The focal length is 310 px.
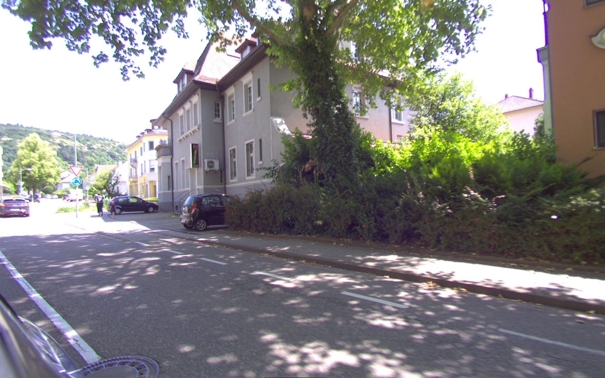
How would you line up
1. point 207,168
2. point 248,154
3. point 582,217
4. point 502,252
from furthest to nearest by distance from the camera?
1. point 207,168
2. point 248,154
3. point 502,252
4. point 582,217

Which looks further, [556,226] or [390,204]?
[390,204]

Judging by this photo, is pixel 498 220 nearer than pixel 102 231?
Yes

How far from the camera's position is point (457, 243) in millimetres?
6575

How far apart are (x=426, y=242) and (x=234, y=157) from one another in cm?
1539

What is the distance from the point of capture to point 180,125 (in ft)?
82.3

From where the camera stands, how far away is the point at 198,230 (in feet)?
42.8

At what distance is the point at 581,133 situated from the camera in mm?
7694

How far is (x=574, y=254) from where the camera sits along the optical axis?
18.2 ft

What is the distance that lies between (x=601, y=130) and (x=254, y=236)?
31.2ft

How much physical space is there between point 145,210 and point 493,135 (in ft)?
83.0

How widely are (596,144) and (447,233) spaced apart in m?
4.28

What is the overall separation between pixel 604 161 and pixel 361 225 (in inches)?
231

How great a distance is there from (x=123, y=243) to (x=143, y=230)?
4.32 meters

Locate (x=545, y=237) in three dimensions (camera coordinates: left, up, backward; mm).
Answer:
(-4507, -874, -5710)

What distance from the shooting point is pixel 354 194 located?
8.89m

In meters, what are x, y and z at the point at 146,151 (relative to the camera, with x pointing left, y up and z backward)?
(24.86, 5.76, -51.60)

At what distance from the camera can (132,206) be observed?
84.6ft

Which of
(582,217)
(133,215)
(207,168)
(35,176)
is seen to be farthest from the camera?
(35,176)

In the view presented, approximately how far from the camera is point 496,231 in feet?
20.3

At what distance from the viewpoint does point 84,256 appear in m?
8.15

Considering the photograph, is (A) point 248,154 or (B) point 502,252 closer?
(B) point 502,252

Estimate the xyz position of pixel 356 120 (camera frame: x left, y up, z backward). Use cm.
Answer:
(-169, 187, -902)
